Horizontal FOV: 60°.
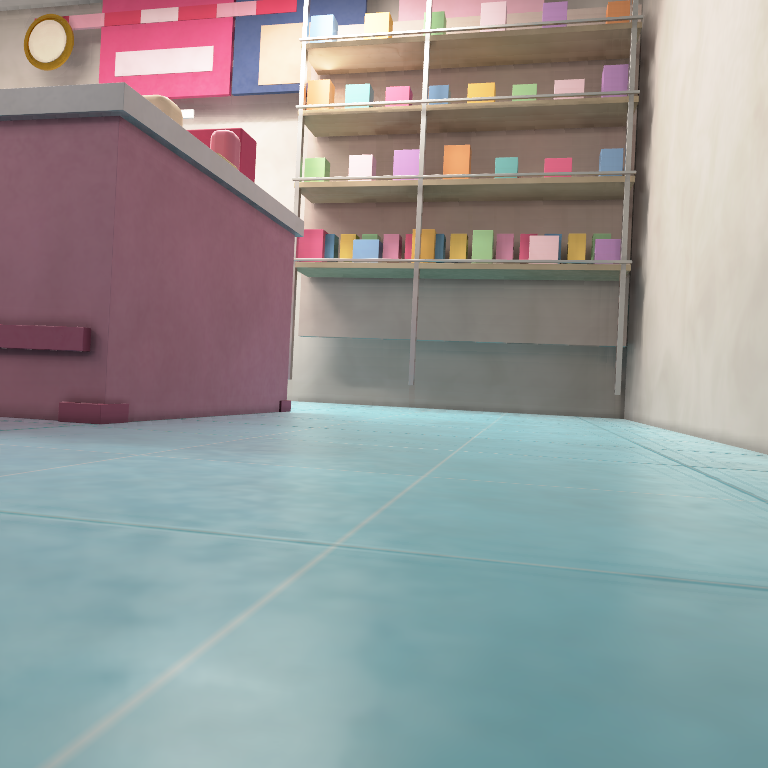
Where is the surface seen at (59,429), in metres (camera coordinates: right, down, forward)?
(-0.705, 0.099, 1.454)

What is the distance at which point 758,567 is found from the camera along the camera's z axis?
1.679 feet

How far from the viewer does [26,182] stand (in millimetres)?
1746

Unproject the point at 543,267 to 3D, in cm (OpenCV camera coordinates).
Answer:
(91.9, -67.1, 385.6)

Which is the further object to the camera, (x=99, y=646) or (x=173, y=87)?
(x=173, y=87)

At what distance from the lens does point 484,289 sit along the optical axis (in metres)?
4.273

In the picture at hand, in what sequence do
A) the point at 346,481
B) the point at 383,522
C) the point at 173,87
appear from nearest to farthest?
the point at 383,522, the point at 346,481, the point at 173,87

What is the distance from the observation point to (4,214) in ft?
5.770

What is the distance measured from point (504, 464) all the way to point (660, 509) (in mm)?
422

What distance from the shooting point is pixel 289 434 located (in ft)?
5.343

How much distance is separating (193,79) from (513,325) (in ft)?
9.494

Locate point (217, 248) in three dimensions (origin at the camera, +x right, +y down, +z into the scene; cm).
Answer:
(-55.8, -45.4, 224.5)

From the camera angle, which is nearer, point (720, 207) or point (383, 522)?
point (383, 522)

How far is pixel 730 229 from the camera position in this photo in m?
2.150

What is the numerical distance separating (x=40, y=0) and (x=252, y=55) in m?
1.926

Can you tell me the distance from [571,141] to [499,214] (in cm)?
62.0

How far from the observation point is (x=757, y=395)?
1823mm

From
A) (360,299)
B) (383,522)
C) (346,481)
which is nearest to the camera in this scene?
(383,522)

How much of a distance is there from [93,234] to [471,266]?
2587 millimetres

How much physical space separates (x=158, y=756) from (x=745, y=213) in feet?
7.277

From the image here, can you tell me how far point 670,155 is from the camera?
3192 millimetres

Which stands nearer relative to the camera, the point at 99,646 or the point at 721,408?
the point at 99,646

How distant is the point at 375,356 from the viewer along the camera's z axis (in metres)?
4.673
